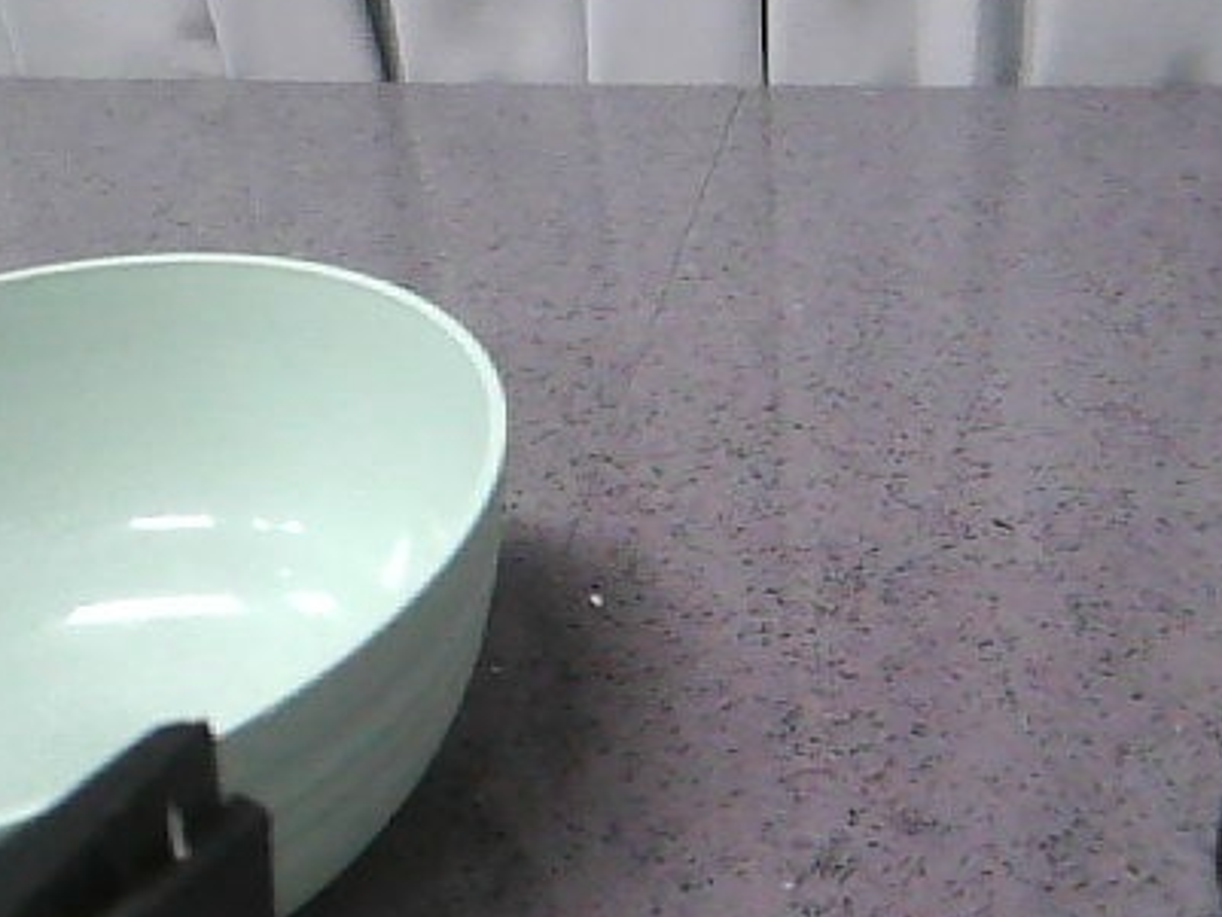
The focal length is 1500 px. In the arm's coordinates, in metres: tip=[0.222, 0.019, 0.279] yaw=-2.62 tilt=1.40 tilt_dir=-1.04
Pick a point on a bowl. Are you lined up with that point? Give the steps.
Bowl: at (77, 534)
Going straight down, the gripper lands: below the picture
Gap right in the picture: about -0.175 m
Gap up in the picture: about 0.235 m
Picture right, in the arm's axes = (cos(yaw), sin(yaw)) = (cos(-2.62), sin(-2.62)) = (-0.867, -0.498)
Picture up, in the arm's axes = (-sin(yaw), cos(yaw)) = (0.498, -0.867)
Move = gap right * picture right + gap up * picture up = -0.175 * (-0.867, -0.498) + 0.235 * (0.498, -0.867) = (0.269, -0.117) m
Target = tip + move = (0.222, 0.019) + (0.269, -0.117) = (0.491, -0.098) m
Distance to move = sqrt(0.269^2 + (-0.117)^2) = 0.293 m
Lined up (within 0.02 m)? 0.293 >= 0.02, so no
